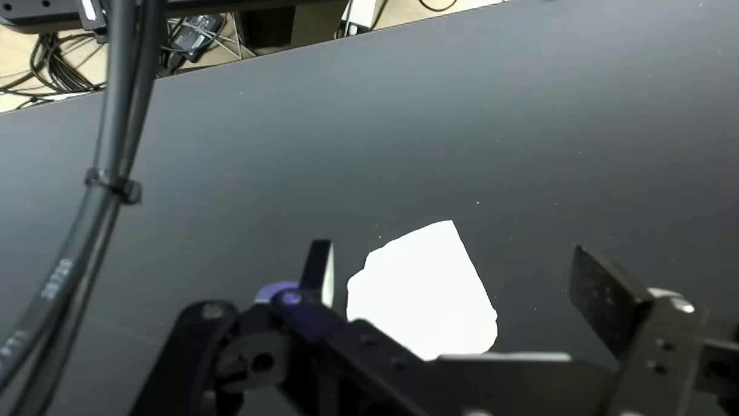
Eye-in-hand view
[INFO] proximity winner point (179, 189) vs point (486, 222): Point (179, 189)
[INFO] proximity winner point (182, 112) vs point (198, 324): Point (198, 324)
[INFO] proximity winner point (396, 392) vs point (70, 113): Point (396, 392)
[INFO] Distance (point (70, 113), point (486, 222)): 18 inches
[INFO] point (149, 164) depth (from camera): 17 inches
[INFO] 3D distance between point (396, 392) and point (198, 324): 2 inches
